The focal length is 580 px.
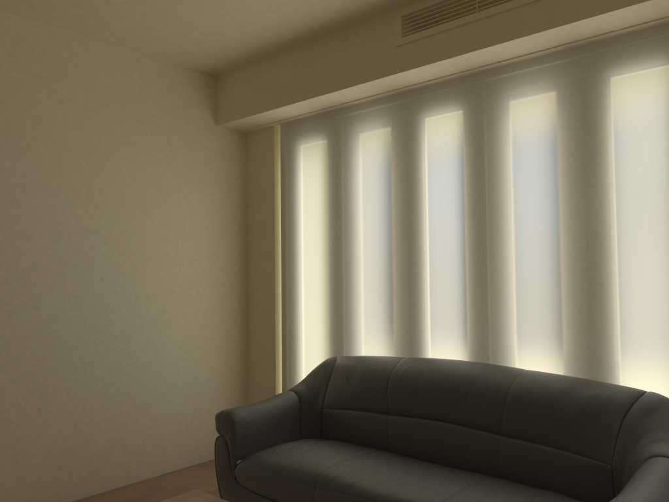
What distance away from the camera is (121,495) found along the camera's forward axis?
375 cm

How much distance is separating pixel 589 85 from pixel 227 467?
2.83 metres

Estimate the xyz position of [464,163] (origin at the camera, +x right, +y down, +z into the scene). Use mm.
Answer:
(776, -523, 3451)

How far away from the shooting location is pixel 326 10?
3486 millimetres

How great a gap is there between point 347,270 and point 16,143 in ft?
7.28

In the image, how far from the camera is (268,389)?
15.0ft

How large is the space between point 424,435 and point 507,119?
71.1 inches

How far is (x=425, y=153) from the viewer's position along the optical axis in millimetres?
3635

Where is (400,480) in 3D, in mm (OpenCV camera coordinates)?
(303, 1049, 2647)

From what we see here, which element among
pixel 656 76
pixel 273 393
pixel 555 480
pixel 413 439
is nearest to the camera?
pixel 555 480

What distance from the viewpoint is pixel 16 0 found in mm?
3329

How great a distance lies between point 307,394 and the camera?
144 inches

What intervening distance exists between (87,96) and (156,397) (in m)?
2.11

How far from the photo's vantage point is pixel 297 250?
4.37 m

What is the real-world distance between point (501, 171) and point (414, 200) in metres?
0.60

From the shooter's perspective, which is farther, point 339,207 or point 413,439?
point 339,207

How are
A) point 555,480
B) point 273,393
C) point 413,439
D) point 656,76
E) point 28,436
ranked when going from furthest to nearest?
point 273,393 > point 28,436 > point 413,439 > point 656,76 > point 555,480

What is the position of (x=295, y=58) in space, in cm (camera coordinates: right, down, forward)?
(-27, -134, 403)

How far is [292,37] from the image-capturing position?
12.7 feet

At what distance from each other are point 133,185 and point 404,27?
2102 mm

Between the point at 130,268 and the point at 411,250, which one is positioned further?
the point at 130,268

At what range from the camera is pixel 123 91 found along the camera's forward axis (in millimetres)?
4014

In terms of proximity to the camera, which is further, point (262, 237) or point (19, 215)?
point (262, 237)
